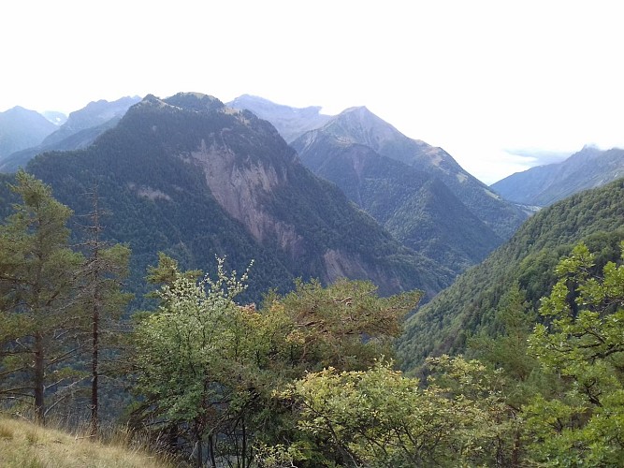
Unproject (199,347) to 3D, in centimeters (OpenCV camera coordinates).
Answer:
(-327, 331, 1178)

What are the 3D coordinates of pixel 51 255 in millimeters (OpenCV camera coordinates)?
(-13035, 1102, 20266)

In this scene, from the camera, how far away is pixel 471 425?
34.9 feet

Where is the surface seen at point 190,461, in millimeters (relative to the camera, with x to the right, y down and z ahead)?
(-4333, 8116, 14406)

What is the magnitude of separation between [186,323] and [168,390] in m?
2.24

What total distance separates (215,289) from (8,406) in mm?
15527

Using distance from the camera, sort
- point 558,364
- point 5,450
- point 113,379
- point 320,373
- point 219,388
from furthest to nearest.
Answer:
point 113,379
point 219,388
point 320,373
point 558,364
point 5,450

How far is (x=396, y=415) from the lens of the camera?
8.23 meters

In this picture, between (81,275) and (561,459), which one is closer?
(561,459)

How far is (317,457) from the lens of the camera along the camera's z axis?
38.4ft

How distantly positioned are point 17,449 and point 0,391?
1367cm

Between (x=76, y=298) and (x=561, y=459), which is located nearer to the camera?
(x=561, y=459)

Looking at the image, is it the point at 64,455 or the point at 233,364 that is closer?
the point at 64,455

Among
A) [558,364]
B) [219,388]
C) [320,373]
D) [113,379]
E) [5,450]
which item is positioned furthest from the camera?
[113,379]

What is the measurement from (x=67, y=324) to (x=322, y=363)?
13.5 meters

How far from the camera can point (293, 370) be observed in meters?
13.5

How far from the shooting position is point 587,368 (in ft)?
27.0

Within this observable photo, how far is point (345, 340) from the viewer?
1512cm

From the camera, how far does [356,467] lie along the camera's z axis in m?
8.69

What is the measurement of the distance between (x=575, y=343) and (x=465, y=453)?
12.3ft

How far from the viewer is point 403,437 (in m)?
9.82

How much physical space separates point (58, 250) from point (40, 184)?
3.47 meters

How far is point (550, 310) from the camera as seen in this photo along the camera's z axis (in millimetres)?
8914
